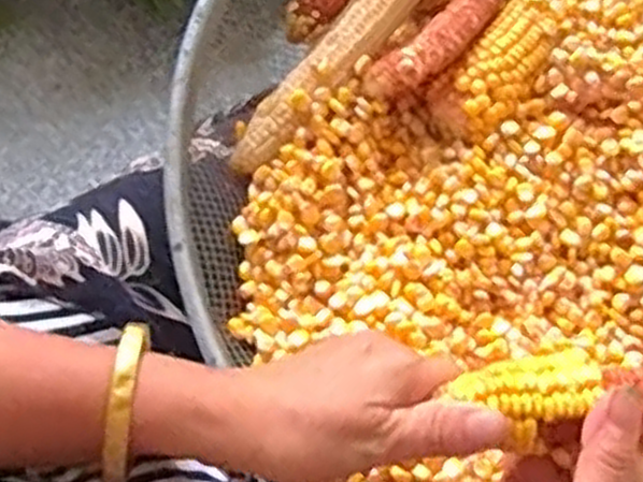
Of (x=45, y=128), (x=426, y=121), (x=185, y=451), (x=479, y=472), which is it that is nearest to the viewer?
(x=185, y=451)

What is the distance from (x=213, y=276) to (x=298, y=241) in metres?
0.049

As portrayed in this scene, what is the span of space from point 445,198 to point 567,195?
71 mm

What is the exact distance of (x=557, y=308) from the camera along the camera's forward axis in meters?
0.469

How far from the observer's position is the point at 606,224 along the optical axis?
1.569 ft

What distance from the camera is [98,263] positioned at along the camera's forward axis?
1.524 feet

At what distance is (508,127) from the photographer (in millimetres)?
491

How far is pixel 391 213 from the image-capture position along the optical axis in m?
0.486

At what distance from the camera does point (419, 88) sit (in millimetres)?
518

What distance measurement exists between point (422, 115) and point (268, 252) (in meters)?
0.138

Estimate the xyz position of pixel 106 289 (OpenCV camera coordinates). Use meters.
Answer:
(-0.114, 0.026, 0.463)

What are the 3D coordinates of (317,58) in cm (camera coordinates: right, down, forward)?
(-0.2, -10.5, 48.5)

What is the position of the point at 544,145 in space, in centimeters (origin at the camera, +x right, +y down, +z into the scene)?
(13.0, -5.6, 49.0)

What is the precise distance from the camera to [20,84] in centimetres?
93.7

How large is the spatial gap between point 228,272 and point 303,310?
0.045 metres

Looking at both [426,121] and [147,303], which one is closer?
[147,303]

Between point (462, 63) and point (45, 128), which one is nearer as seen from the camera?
point (462, 63)

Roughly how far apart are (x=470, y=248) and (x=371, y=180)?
69mm

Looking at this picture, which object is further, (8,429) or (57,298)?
(57,298)

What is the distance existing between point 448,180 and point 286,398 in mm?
193

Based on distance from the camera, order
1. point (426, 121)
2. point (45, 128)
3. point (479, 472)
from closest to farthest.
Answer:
1. point (479, 472)
2. point (426, 121)
3. point (45, 128)

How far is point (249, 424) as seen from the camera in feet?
1.078

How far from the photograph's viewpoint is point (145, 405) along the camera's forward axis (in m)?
0.326
